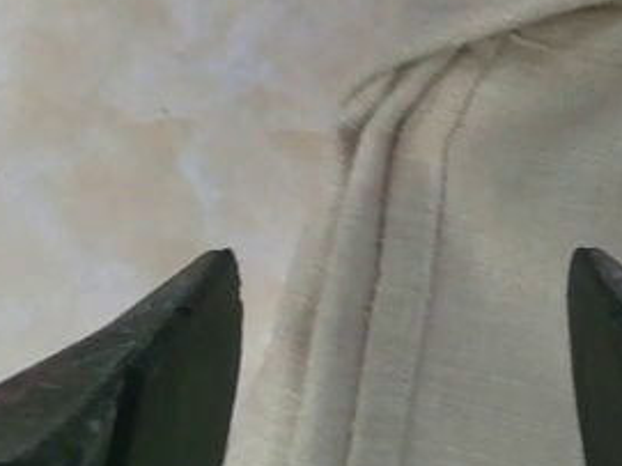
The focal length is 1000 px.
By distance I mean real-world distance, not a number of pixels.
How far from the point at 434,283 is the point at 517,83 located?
0.042 m

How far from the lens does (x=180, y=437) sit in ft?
0.376

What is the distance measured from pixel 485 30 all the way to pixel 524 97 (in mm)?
15

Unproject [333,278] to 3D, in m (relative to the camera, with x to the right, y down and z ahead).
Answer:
(0.005, 0.009, 0.200)

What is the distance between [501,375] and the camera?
19.7cm

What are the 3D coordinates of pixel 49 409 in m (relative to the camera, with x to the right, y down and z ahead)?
(-0.022, 0.015, 0.092)

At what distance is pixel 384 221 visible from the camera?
19.3 centimetres

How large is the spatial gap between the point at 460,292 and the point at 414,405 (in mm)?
27

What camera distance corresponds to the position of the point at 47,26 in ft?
0.734

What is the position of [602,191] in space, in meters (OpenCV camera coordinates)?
(0.054, -0.007, 0.178)

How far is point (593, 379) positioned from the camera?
12.8cm

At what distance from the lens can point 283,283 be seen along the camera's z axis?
8.36 inches

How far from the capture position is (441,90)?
0.599 ft

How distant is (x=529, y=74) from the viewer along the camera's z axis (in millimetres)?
177

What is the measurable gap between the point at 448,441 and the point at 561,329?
3.4cm

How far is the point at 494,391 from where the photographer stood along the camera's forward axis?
198 mm

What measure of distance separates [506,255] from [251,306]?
0.057 metres
